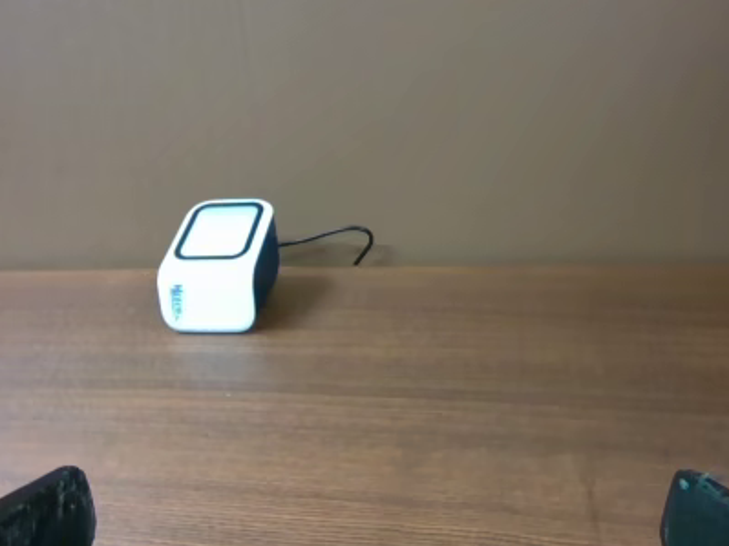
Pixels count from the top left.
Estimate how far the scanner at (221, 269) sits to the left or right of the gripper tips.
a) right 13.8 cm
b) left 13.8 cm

b

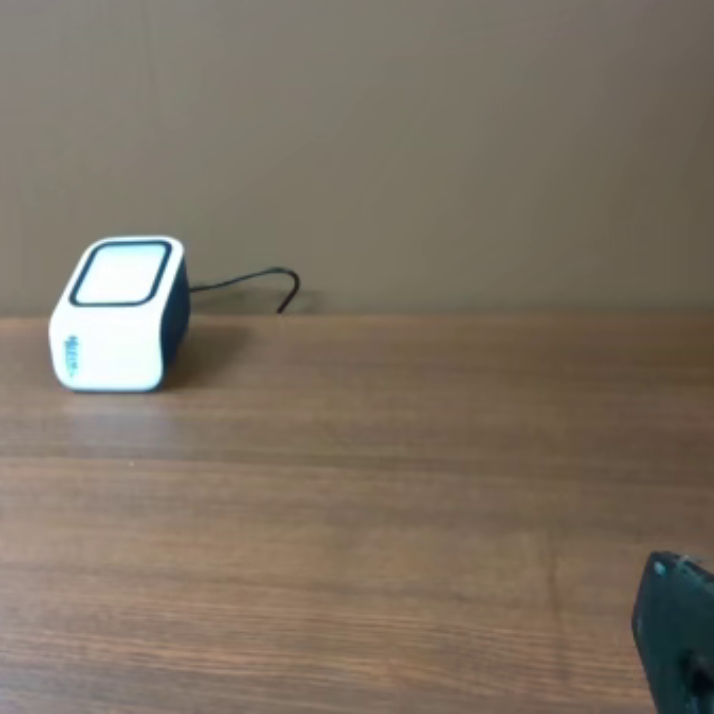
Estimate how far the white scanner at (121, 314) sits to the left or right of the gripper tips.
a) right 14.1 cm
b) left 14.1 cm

b

